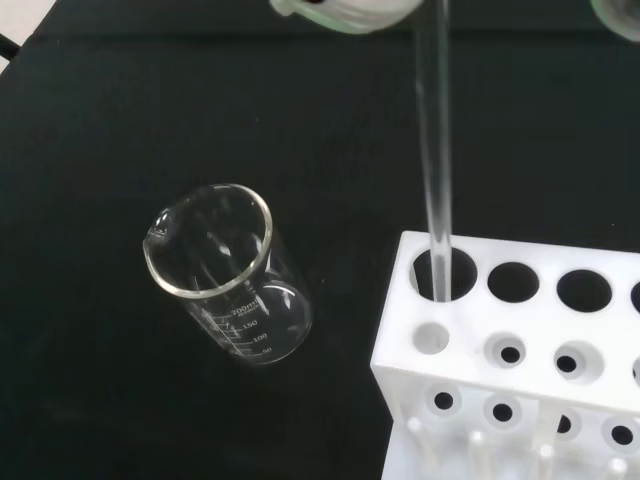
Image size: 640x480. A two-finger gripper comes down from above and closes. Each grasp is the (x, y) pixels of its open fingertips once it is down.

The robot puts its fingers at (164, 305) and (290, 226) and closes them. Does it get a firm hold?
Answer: Yes

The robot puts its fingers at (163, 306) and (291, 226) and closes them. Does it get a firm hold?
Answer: Yes

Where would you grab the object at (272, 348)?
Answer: [[158, 312], [294, 219]]

